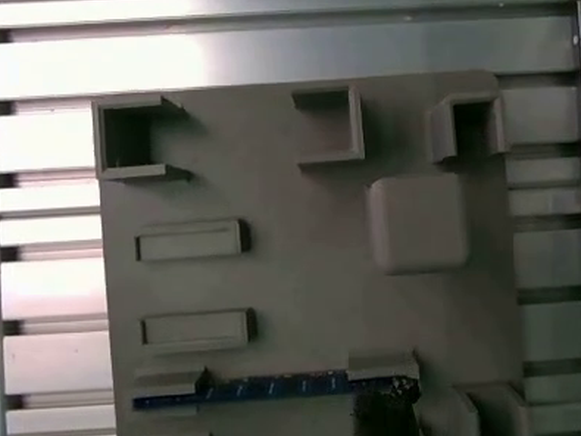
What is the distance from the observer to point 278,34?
31.6cm

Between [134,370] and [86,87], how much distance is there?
0.154 metres

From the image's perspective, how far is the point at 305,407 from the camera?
313 mm

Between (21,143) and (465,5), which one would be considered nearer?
(465,5)

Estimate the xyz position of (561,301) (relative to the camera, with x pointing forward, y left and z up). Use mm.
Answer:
(310, -149, -46)

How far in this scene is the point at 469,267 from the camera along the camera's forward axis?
1.002 ft

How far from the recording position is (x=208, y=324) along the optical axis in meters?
0.307

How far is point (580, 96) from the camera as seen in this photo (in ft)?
1.001

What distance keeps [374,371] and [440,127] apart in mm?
125

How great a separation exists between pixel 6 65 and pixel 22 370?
166 millimetres

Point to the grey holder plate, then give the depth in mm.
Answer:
(319, 195), 309 mm

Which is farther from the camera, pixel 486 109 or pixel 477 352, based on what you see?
pixel 477 352

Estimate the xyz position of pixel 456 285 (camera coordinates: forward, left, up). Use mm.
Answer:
(306, -89, -36)

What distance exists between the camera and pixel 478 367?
30.6 centimetres

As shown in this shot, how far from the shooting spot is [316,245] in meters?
0.310

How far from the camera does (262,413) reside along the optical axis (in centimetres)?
31.5

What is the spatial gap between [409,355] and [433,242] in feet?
0.490

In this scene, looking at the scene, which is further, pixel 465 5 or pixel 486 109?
pixel 465 5
